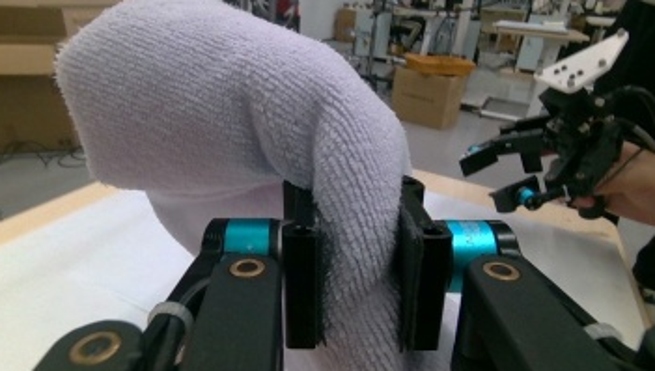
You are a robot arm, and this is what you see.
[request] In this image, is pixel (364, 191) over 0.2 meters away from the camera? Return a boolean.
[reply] false
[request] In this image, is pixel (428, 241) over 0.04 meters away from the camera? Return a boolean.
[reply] true
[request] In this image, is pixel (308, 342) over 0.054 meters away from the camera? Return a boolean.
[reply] true
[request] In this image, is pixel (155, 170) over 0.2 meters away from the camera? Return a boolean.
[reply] false
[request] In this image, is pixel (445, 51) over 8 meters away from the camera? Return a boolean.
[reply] false
